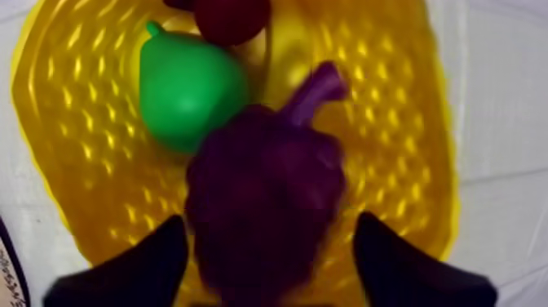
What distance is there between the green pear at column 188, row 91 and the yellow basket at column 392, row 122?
11.4 centimetres
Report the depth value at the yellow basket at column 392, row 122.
17.5 centimetres
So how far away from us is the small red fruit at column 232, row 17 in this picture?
16.0 centimetres
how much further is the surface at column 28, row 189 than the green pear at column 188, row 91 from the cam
5.7 centimetres
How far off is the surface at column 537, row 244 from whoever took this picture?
30.4 centimetres
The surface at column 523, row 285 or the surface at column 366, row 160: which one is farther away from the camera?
the surface at column 523, row 285
